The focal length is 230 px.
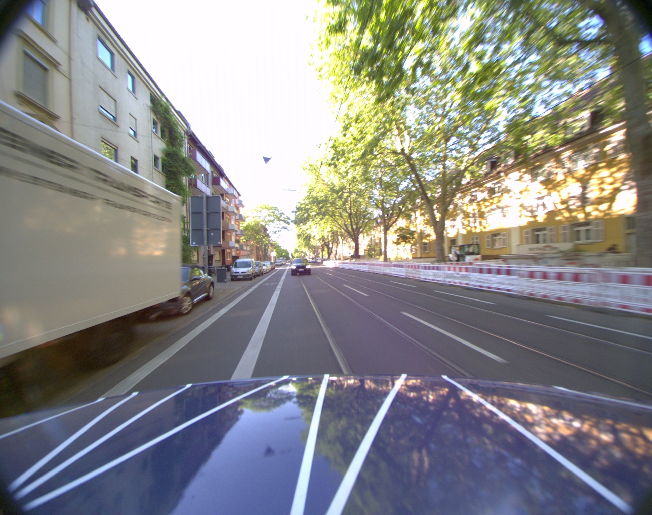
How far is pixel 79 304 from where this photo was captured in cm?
295

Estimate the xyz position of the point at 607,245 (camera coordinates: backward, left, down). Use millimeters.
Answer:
(-16701, -20407, -1075)

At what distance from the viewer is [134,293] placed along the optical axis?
156 inches

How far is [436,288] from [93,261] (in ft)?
42.4

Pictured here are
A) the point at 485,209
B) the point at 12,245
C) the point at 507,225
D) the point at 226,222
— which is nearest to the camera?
the point at 12,245

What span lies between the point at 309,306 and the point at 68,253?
604cm

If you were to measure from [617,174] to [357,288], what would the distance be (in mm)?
20409

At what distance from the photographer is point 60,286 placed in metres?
2.71

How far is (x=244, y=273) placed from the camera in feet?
57.5

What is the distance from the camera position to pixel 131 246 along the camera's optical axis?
390cm

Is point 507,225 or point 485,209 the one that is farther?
point 485,209

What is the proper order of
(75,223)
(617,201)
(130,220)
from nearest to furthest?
(75,223) < (130,220) < (617,201)

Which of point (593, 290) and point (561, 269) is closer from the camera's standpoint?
point (593, 290)

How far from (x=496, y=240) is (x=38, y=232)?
1332 inches

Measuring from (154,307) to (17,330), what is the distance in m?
2.29

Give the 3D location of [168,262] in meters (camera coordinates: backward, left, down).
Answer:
(-5.06, 3.51, 0.05)

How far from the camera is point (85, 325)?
9.98 ft

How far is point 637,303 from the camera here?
628cm

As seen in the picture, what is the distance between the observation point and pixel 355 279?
58.5 feet

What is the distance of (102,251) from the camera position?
3299mm

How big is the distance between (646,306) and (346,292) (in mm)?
9003

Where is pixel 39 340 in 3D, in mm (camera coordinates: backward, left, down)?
(-2476, 3115, 868)

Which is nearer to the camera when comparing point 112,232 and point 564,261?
point 112,232
